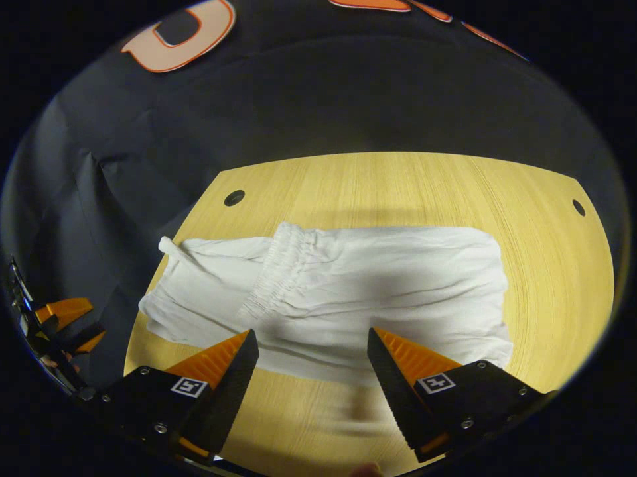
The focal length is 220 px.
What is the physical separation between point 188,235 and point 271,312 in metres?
0.354

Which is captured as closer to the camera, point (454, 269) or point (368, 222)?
point (454, 269)

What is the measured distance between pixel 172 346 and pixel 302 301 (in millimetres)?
264

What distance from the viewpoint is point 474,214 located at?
28.0 centimetres

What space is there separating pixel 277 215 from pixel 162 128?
1.347ft

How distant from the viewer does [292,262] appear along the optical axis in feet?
0.819

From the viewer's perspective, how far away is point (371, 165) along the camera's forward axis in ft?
1.365

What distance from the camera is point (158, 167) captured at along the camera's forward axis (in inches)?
18.57

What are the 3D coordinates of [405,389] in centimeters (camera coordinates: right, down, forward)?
(4.2, 8.0, 6.9)

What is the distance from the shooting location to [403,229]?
273 millimetres

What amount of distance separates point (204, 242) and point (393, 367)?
402mm

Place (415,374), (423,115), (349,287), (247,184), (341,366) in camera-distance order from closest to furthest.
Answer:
(415,374)
(341,366)
(349,287)
(423,115)
(247,184)

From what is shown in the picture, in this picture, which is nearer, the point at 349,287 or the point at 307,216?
the point at 349,287

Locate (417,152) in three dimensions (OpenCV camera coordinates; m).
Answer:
(0.227, -0.224, 0.410)

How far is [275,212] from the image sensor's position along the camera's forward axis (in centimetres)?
40.0

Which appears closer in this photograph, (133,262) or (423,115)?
(423,115)

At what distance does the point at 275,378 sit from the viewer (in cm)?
19.9

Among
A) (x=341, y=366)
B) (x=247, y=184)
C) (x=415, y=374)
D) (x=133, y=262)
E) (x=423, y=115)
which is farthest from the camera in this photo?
(x=133, y=262)

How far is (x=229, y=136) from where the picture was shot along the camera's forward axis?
1.379 feet

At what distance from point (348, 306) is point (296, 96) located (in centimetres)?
42.4

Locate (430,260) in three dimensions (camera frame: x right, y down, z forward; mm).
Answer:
(130, 28, 219)

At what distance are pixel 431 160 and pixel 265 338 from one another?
0.472 metres

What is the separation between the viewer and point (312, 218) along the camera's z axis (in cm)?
36.5
